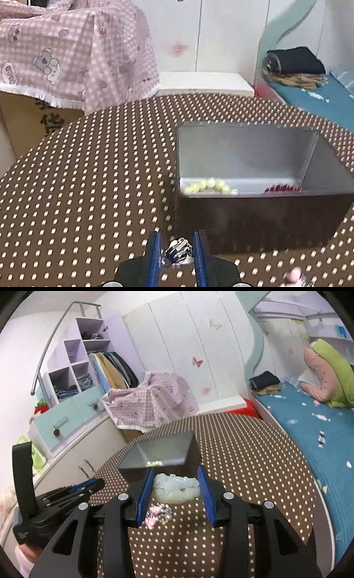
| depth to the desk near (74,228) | 22.2 centimeters |
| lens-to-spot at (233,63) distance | 161.0 centimeters |
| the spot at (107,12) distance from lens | 82.1 centimeters |
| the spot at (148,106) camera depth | 43.5 centimeters |
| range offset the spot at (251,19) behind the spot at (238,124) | 120.8 centimeters |
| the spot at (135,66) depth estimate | 117.2 centimeters |
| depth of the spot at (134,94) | 123.1 centimeters |
